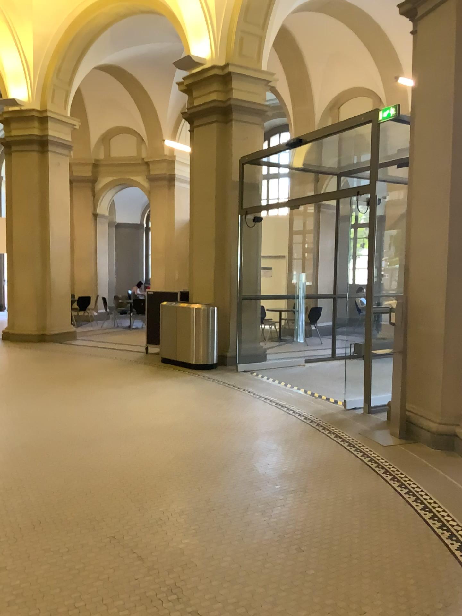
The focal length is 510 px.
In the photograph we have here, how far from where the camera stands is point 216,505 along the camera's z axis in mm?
3332

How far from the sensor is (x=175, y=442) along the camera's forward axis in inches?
177

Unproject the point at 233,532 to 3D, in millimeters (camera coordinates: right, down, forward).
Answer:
(20, 1349, 3004)

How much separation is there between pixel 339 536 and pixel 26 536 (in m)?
1.80

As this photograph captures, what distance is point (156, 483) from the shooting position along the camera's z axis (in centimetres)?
365

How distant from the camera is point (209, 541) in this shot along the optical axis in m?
2.89

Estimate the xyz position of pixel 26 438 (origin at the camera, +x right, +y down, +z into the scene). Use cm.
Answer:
(-179, 120, 452)

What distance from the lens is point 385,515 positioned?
325 centimetres

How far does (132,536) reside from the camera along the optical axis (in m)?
2.94

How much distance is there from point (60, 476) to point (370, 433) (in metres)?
2.79

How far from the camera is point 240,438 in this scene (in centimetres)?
465

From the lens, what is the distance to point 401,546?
2.89m

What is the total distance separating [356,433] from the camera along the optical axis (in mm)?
4828

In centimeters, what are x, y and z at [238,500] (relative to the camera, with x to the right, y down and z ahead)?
(5, 132, 341)
